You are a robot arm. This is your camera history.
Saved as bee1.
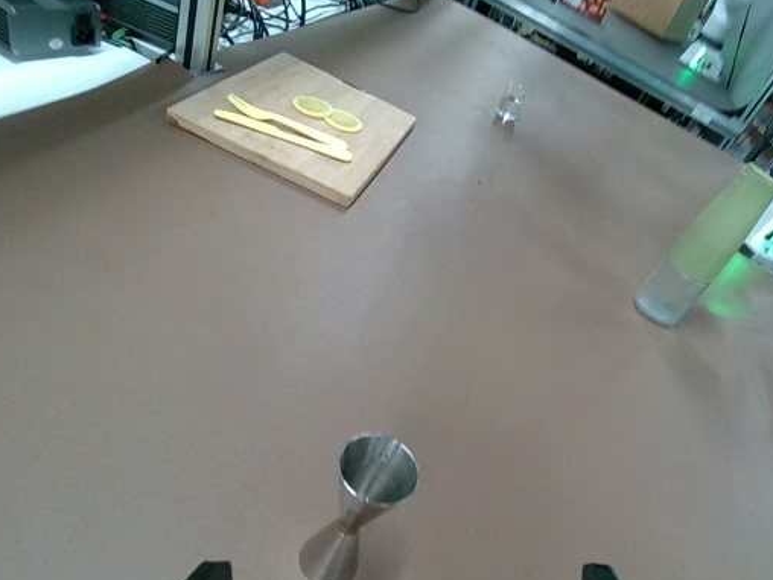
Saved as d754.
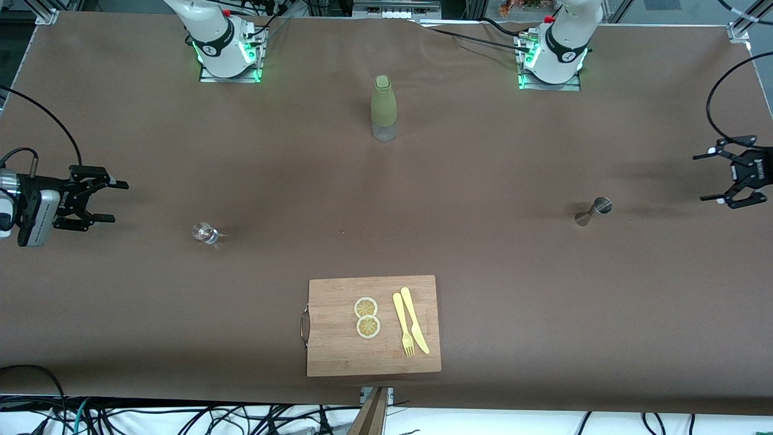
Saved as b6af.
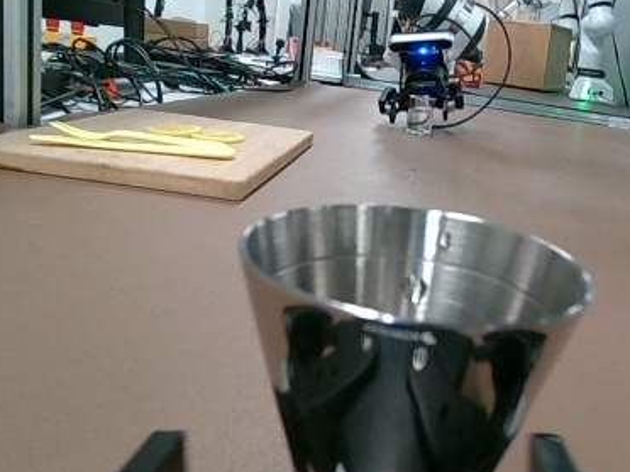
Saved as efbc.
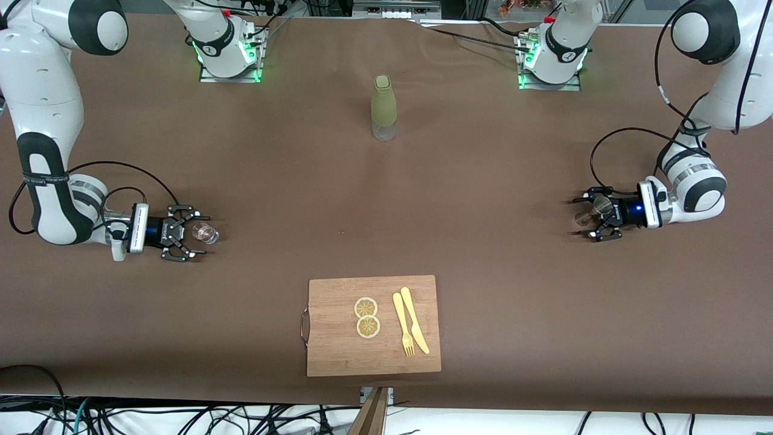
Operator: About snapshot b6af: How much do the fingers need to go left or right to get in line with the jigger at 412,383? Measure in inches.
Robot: right 0.5 in
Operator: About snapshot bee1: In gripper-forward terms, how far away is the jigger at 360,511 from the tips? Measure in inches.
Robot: 6.4 in
